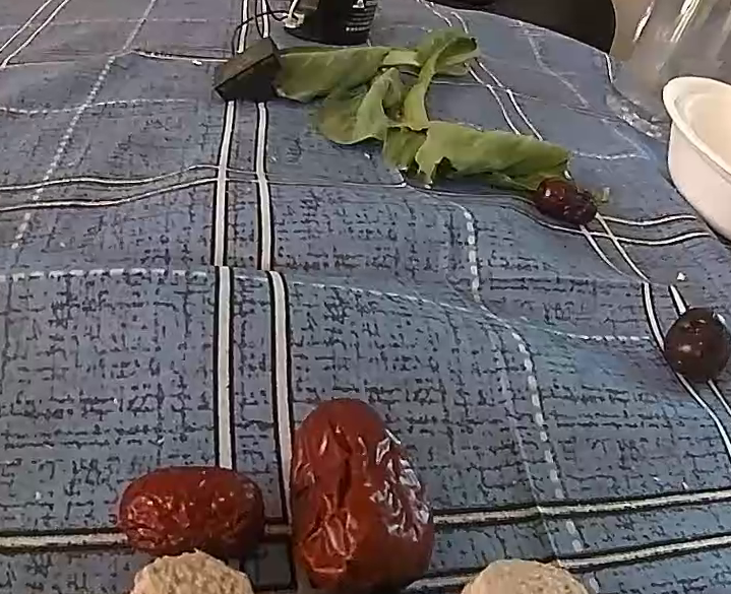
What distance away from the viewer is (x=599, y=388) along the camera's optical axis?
7.18 inches

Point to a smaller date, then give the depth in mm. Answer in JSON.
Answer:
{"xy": [192, 512], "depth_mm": 113}

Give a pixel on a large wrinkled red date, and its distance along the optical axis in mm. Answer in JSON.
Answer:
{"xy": [356, 512], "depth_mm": 115}

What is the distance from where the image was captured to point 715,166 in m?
0.286

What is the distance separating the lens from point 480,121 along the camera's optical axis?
0.334 meters

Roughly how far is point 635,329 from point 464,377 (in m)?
0.086

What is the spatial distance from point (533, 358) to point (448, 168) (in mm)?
109

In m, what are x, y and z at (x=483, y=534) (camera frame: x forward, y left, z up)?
(0.139, -0.027, -0.056)

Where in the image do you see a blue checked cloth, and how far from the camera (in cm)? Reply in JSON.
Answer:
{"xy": [7, 336], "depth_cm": 14.6}

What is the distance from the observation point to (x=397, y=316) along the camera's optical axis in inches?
7.06

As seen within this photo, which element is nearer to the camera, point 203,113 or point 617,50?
point 203,113

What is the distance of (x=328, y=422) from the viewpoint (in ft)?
0.432

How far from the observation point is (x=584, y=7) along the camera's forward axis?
114.8cm

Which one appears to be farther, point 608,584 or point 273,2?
point 273,2

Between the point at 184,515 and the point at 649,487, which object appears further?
the point at 649,487

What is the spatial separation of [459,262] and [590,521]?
0.335ft

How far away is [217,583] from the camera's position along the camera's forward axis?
10.3 cm

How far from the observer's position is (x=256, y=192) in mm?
217

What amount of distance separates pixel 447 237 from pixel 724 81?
12.82 inches

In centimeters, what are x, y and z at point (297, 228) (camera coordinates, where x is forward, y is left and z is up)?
(20.5, 2.3, 2.3)
